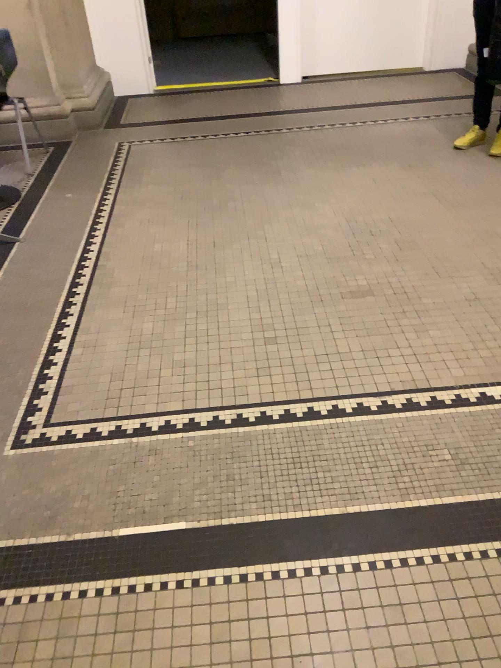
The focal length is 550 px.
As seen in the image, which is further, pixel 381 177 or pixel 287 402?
pixel 381 177

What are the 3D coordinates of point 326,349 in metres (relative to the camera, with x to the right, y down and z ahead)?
(0.28, 0.08, 2.03)

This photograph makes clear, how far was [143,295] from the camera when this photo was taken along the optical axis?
2.40 meters

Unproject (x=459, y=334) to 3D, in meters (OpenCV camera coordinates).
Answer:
(0.78, 0.03, 2.05)

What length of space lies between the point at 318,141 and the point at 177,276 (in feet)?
6.40

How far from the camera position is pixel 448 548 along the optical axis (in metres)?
1.36

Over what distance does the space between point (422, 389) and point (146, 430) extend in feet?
2.99

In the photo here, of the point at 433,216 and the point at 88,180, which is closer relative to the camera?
the point at 433,216

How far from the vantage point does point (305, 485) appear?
1554 millimetres

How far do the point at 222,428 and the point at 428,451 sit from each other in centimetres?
63

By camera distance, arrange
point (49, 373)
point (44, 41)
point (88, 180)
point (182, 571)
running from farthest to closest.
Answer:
point (44, 41) > point (88, 180) > point (49, 373) > point (182, 571)

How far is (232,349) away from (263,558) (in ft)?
2.80

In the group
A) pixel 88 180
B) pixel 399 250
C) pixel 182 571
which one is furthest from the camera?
pixel 88 180

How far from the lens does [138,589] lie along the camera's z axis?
1.32 meters

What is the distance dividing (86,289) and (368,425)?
1.41 metres

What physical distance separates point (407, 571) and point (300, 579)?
256mm

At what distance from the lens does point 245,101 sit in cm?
485

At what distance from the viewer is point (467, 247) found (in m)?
2.56

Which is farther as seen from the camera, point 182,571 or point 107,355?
point 107,355

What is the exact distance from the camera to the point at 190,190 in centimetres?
330

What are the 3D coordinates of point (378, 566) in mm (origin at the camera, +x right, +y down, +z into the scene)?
(310, 576, 1329)

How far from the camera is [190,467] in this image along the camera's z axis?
1631mm

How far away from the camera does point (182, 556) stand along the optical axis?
1391 mm
